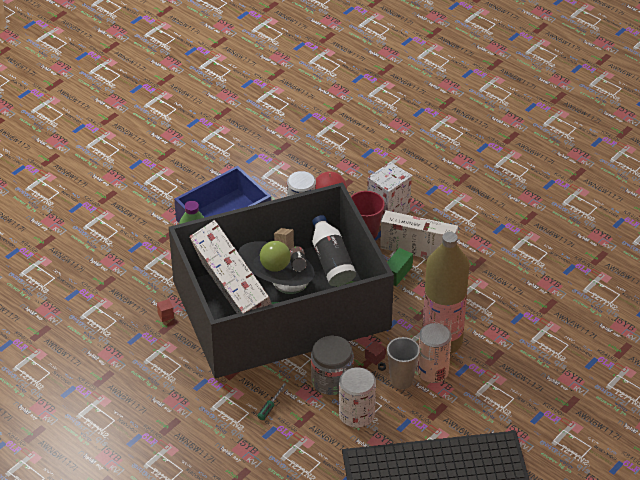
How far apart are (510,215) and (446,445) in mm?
703

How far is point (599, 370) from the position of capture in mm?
3670

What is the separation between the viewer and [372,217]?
152.51 inches

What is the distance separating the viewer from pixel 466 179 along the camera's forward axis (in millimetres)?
4083

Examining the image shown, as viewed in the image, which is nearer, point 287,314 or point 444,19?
point 287,314

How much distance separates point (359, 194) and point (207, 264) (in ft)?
1.50

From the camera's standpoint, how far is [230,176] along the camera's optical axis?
4012 millimetres

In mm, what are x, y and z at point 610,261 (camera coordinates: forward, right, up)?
(3895, 650, -48)

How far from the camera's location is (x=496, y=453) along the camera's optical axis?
3.50 metres

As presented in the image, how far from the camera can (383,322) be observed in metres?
3.73

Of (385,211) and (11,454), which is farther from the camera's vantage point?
(385,211)

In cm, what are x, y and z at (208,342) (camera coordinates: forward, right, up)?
(361.7, -23.2, -21.3)

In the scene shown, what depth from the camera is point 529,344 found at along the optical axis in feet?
12.21

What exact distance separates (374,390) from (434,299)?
23.6cm

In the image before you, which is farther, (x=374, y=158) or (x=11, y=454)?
(x=374, y=158)

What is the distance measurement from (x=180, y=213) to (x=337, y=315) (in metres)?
0.51

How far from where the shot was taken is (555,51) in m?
4.42
